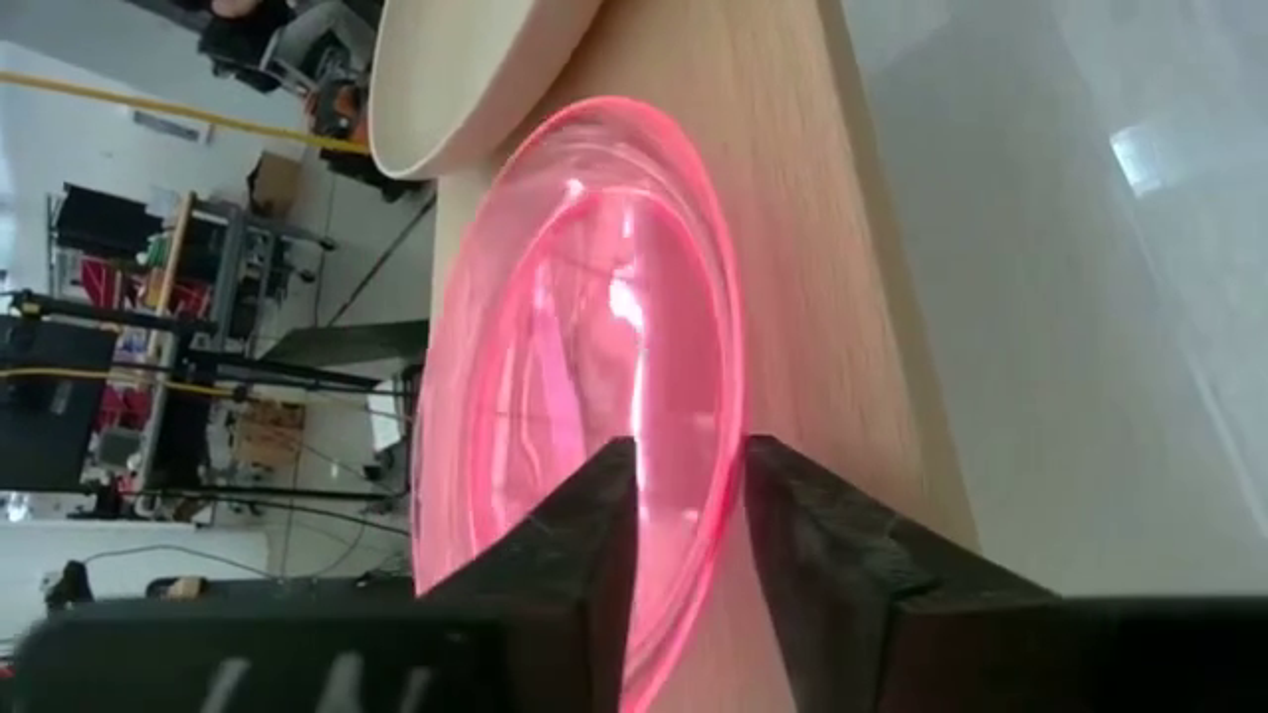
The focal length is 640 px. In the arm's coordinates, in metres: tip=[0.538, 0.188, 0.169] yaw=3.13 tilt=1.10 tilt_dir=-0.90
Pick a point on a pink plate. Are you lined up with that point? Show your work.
Pink plate: at (587, 339)
Where the gripper would land if it went straight down: (724, 480)
Gap right in the picture ≈ -0.043 m
Gap up in the picture ≈ 0.044 m
Picture right, in the arm's axes = (cos(yaw), sin(yaw)) = (cos(3.13), sin(3.13)) = (-1.000, 0.012)
Picture up, in the arm's axes = (-sin(yaw), cos(yaw)) = (-0.012, -1.000)
Move = gap right · picture right + gap up · picture up = -0.043 · (-1.000, 0.012) + 0.044 · (-0.012, -1.000) = (0.042, -0.045) m
Goal = tip + move = (0.538, 0.188) + (0.042, -0.045) = (0.580, 0.143) m
Length of the move = √(0.042² + (-0.045)²) = 0.062 m
Lined up (within 0.02 m)? 0.062 ≥ 0.02, so no
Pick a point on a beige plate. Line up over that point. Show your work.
Beige plate: at (472, 52)
Where the gripper would land if it went straight down: (724, 480)
Gap right in the picture ≈ -0.117 m
Gap up in the picture ≈ 0.203 m
Picture right, in the arm's axes = (cos(yaw), sin(yaw)) = (cos(3.13), sin(3.13)) = (-1.000, 0.012)
Picture up, in the arm's axes = (-sin(yaw), cos(yaw)) = (-0.012, -1.000)
Move = gap right · picture right + gap up · picture up = -0.117 · (-1.000, 0.012) + 0.203 · (-0.012, -1.000) = (0.115, -0.204) m
Goal = tip + move = (0.538, 0.188) + (0.115, -0.204) = (0.653, -0.016) m
Length of the move = √(0.115² + (-0.204)²) = 0.234 m
Lined up already (within 0.02 m)? 0.234 ≥ 0.02, so no
